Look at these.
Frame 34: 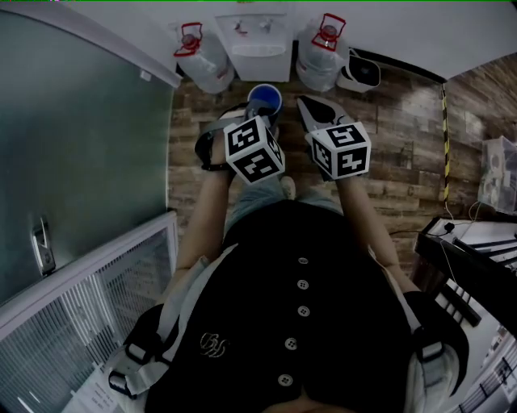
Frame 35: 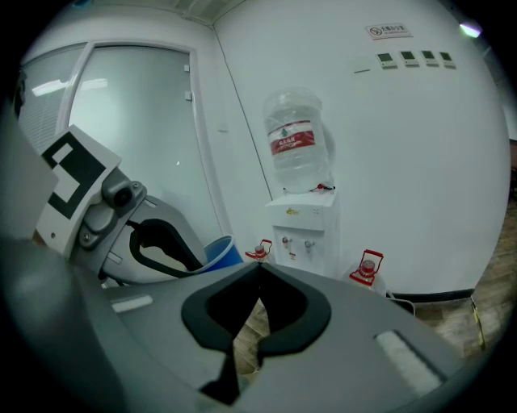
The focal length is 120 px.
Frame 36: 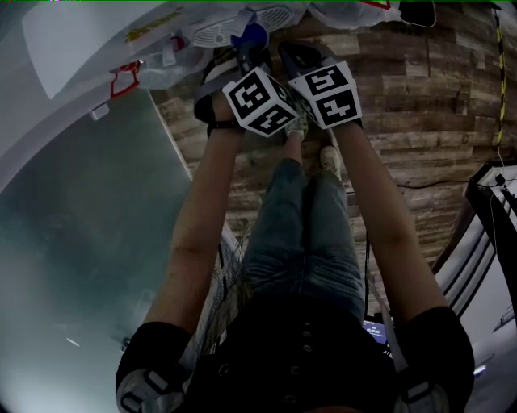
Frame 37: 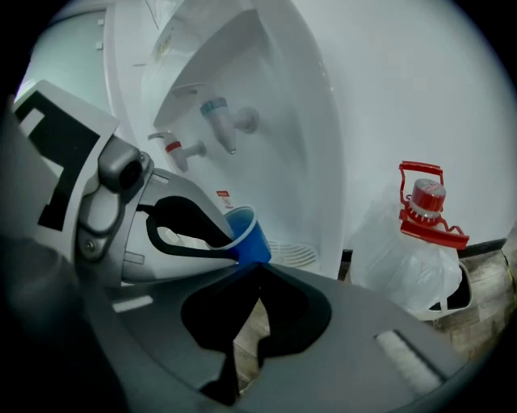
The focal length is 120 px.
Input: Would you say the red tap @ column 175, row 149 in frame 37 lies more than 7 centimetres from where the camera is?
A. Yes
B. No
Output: A. Yes
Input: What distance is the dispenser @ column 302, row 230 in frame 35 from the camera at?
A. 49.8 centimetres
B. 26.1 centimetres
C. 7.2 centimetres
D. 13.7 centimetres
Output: A. 49.8 centimetres
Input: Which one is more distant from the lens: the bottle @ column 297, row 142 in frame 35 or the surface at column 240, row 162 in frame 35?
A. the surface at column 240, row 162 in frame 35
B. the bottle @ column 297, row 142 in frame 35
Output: A. the surface at column 240, row 162 in frame 35
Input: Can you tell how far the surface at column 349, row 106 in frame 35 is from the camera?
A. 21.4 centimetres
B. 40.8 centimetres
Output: B. 40.8 centimetres
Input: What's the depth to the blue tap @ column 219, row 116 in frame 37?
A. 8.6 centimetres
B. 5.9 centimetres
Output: A. 8.6 centimetres
